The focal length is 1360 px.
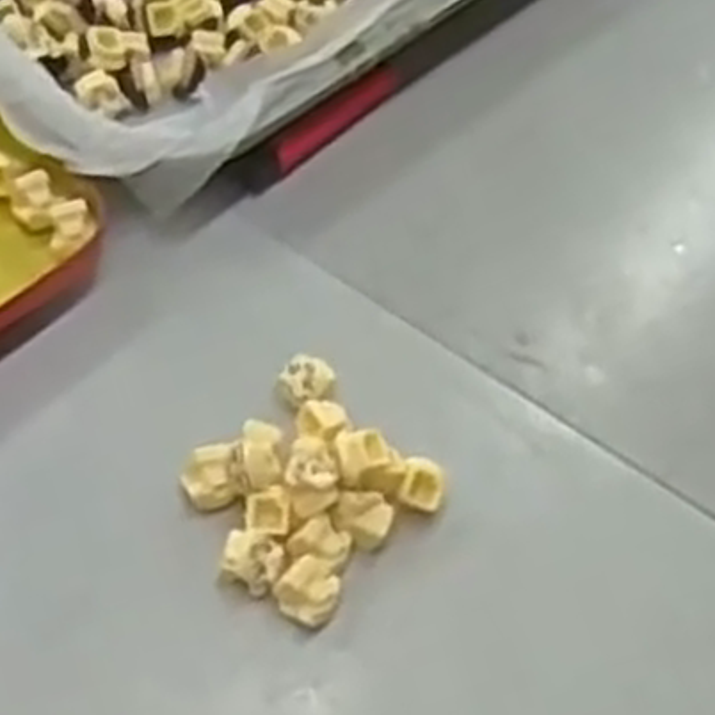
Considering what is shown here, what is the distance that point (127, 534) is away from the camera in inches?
13.97

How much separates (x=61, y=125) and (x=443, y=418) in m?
0.144

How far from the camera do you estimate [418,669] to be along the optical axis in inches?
13.64

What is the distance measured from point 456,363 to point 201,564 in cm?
10.8

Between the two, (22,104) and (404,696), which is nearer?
(404,696)

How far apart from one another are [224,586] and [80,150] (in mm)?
142

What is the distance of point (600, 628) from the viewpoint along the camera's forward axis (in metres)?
0.363

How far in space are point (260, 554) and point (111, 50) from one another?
0.187 metres

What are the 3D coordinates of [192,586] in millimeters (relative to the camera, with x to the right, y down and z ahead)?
(-42, 59, 347)

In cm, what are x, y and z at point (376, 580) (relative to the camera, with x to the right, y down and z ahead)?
(0.5, 5.9, 35.9)

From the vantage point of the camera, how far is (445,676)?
347mm

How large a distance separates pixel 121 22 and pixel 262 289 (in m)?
0.116

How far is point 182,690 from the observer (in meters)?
0.329

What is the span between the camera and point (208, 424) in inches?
15.03

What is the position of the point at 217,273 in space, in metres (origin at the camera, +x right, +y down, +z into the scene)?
(-0.043, -0.026, 0.418)

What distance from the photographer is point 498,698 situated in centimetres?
34.6

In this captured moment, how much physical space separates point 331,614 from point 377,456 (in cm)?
4.3

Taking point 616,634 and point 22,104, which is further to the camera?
point 22,104

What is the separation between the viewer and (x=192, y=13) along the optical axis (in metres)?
0.471

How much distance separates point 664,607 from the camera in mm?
371
